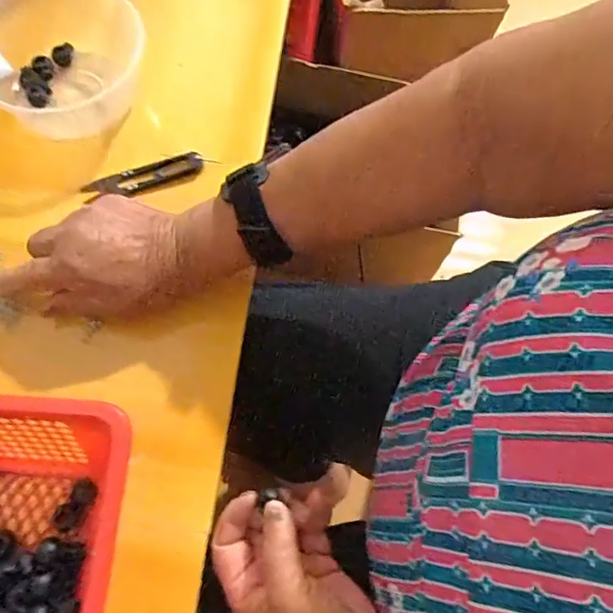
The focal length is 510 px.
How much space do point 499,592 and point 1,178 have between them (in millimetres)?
460

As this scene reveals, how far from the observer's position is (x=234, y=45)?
27.36 inches

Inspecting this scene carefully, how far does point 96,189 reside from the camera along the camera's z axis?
0.43 meters

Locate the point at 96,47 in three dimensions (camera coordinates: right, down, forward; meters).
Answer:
(-0.196, -0.240, 0.486)

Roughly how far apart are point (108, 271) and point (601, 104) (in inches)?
11.75

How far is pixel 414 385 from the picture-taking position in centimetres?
36.1

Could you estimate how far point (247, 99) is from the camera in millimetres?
753

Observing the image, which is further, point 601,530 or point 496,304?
point 496,304

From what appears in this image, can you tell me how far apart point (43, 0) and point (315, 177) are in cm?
32.6

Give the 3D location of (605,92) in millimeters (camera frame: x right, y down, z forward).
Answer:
(137, -98, 242)

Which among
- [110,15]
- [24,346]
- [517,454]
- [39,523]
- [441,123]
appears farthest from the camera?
[110,15]

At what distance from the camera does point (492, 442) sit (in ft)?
0.74

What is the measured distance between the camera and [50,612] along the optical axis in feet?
0.99

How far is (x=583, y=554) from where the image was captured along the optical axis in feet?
0.59

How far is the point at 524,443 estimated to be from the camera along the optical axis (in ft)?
0.70

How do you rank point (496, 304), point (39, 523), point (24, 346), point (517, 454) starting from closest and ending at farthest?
1. point (517, 454)
2. point (496, 304)
3. point (39, 523)
4. point (24, 346)

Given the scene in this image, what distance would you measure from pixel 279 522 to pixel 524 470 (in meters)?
0.16

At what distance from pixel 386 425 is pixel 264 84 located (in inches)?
22.34

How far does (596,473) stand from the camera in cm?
18.5

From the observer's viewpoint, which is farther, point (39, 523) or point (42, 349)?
point (42, 349)

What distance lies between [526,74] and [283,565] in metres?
0.29

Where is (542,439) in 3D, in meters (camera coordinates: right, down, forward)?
(0.095, 0.054, 0.206)

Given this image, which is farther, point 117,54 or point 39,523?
point 117,54
